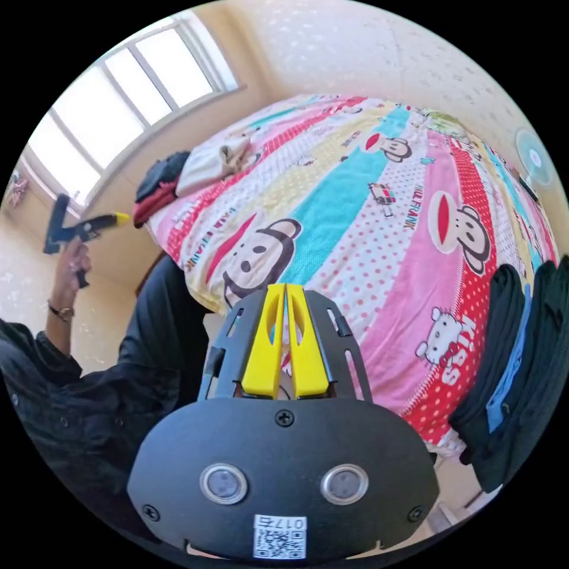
Input: Distance of the surface at (150,393) from the lens?
Output: Roughly 23.8 cm.
Input: the depth at the surface at (256,200)?
Output: The depth is 33.3 cm.
Input: Distance from the surface at (248,321) to the surface at (150,393)?
Output: ~36.0 cm
Input: Say how far the surface at (210,225) is from the surface at (400,239).
Output: It's about 38.2 cm.
Input: Does the surface at (268,160) or the surface at (210,225) sit farther from the camera?
Output: The surface at (268,160) sits farther back.
Input: Tell me if the surface at (248,321) is beyond 20 cm from the camera.
Output: No.
